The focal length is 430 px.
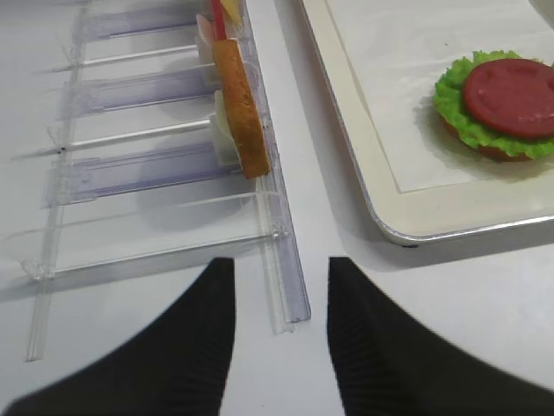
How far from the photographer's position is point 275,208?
0.330 m

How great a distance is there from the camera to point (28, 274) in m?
0.313

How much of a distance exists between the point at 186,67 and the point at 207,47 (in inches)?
2.97

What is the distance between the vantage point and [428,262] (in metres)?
0.300

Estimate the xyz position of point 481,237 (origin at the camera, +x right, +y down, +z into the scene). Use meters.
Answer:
(0.145, 0.020, 0.308)

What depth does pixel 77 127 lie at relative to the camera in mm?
387

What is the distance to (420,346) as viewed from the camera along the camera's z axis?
0.243 ft

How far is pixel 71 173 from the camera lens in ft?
1.177

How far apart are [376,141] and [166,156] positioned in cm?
17.6

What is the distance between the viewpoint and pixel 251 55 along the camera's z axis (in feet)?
1.377

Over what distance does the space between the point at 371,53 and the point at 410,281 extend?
22.9cm

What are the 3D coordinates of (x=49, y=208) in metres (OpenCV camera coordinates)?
(-0.179, 0.000, 0.342)

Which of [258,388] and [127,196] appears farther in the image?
[127,196]

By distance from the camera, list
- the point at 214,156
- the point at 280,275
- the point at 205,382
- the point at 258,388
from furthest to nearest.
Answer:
the point at 214,156 → the point at 280,275 → the point at 258,388 → the point at 205,382

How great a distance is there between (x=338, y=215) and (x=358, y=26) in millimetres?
221

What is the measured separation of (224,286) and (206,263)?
213 mm

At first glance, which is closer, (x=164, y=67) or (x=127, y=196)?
(x=127, y=196)

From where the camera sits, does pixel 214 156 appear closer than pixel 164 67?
Yes

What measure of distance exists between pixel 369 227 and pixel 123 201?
0.192 metres

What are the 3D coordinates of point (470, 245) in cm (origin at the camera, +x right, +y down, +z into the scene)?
(13.6, 2.6, 30.5)

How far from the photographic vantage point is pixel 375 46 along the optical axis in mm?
414

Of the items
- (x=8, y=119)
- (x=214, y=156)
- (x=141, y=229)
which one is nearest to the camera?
(x=141, y=229)

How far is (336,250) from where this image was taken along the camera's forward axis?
0.309m
